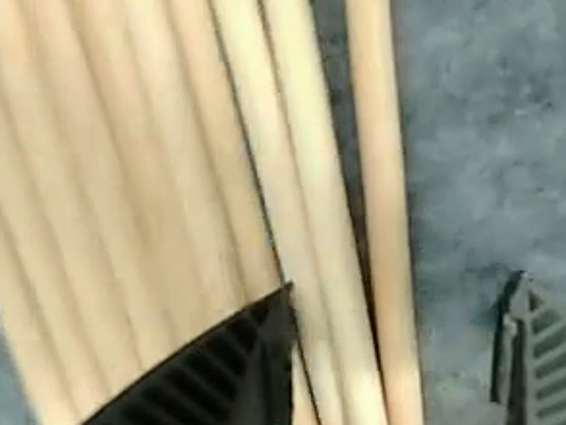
<question>Quick check: how far is the spot at column 422, row 414 from the spot at column 296, row 288 in inches?</question>
<answer>1.1 inches</answer>
<question>What depth would a depth sensor at the camera report for the spot at column 296, row 288 in inches?</question>
<answer>4.9 inches</answer>
<question>camera to the spot at column 555, row 203 distance pls
(in inches)</question>
<answer>4.6 inches</answer>
<question>Please tell me the depth of the spot at column 331, row 375 as seen from the camera. (in inches)</question>
<answer>5.0 inches</answer>
<question>camera to the spot at column 354, row 400 distance pls
(in inches)</question>
<answer>4.9 inches</answer>
<question>Tell me how far it is between the spot at column 354, row 400 and the spot at column 555, row 203. (in inches)</question>
<answer>1.6 inches</answer>
<question>If I'm looking through this camera, how far away is the spot at column 408, row 406 in inches?</question>
<answer>5.0 inches</answer>
<question>What's the straight distance from the spot at column 331, row 375 over to the spot at column 431, row 267 in inches?</question>
<answer>0.8 inches</answer>
